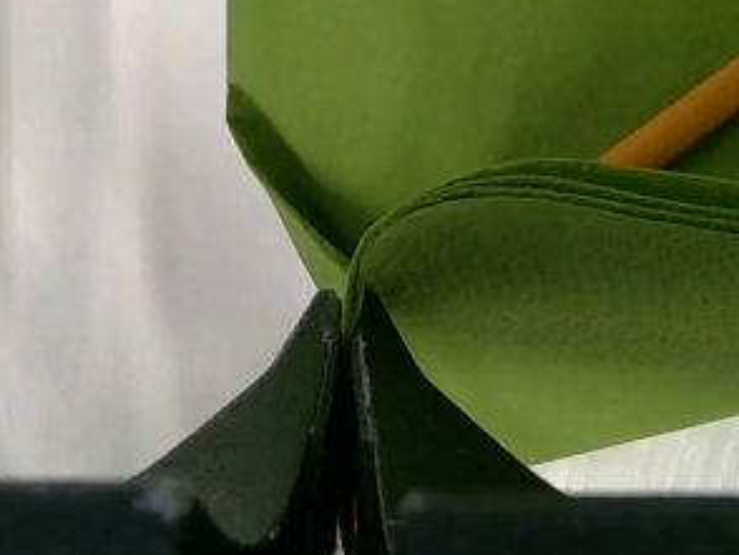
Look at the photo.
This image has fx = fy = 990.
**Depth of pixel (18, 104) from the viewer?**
Approx. 29.6 centimeters.

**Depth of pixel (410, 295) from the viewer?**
Approx. 13.8 centimeters.

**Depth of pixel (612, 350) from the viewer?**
Approx. 14.5 centimeters.

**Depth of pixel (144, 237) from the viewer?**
Approx. 28.2 centimeters.

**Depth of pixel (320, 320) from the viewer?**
Approx. 12.8 centimeters.

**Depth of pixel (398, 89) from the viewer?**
Approx. 18.7 centimeters.

